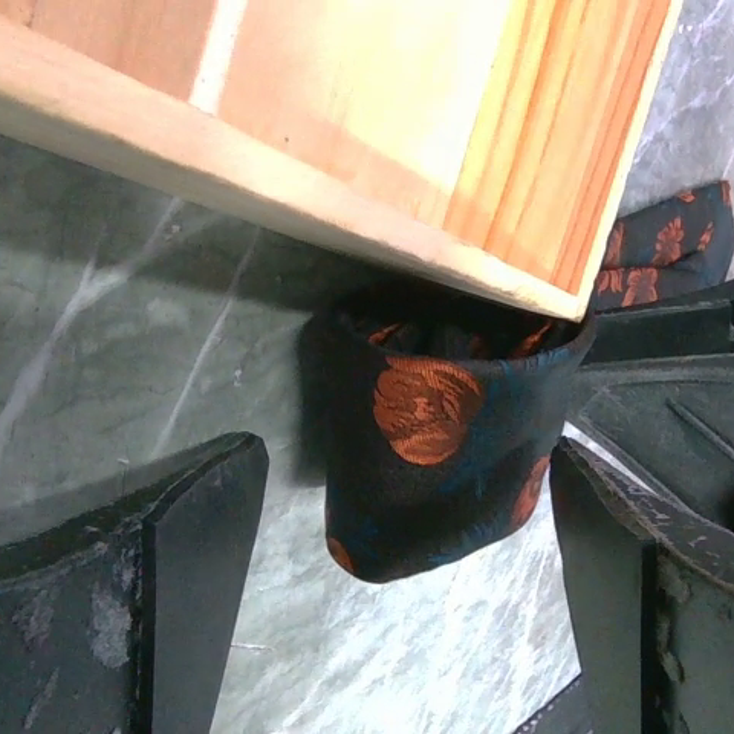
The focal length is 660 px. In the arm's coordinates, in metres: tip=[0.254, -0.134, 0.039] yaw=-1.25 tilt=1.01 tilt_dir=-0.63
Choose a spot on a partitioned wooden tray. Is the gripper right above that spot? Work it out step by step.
Partitioned wooden tray: at (412, 130)
Spot straight below the gripper: (403, 448)
Offset right in the picture ≈ 0.033 m
Offset up in the picture ≈ 0.067 m
Picture right, in the arm's axes = (cos(yaw), sin(yaw)) = (cos(-1.25), sin(-1.25)) = (0.315, -0.949)
Picture up, in the arm's axes = (-sin(yaw), cos(yaw)) = (0.949, 0.315)
Move = offset right · picture right + offset up · picture up = 0.033 · (0.315, -0.949) + 0.067 · (0.949, 0.315) = (0.074, -0.010) m
Goal = tip + move = (0.254, -0.134) + (0.074, -0.010) = (0.328, -0.144) m
Distance to move = √(0.074² + (-0.010)²) = 0.075 m
Lined up (within 0.02 m)? 0.075 ≥ 0.02, so no
